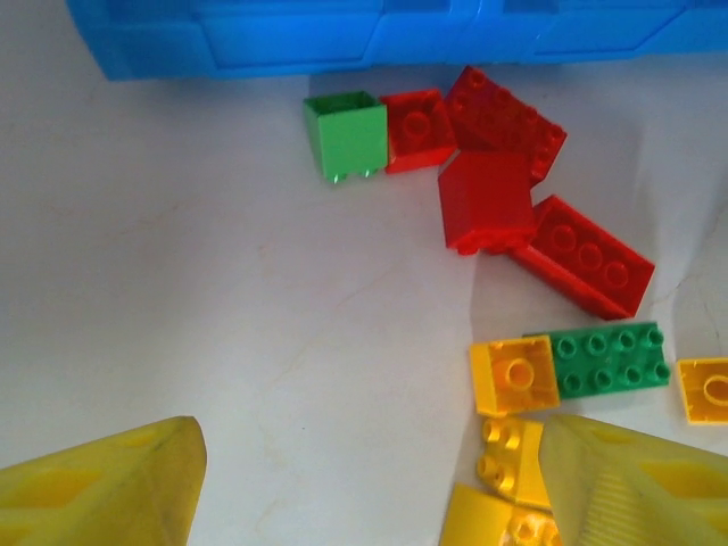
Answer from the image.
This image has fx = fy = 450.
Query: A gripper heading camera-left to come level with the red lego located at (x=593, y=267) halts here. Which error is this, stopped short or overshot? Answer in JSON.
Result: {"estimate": "overshot"}
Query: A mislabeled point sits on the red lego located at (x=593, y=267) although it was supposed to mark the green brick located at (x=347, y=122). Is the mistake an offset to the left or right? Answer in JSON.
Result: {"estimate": "right"}
